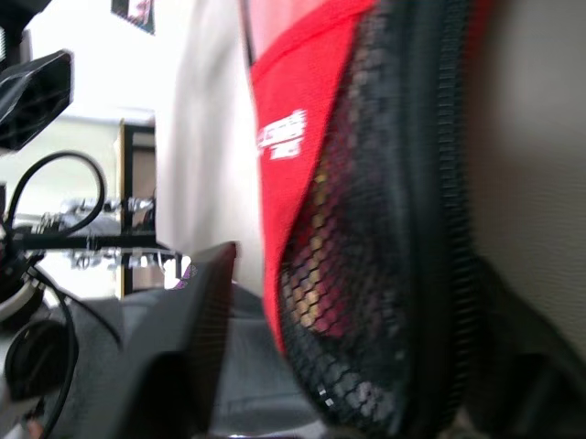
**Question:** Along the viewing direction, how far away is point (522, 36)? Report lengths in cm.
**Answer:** 9.1 centimetres or so.

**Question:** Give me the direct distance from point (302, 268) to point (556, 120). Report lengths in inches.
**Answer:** The distance is about 2.8 inches.

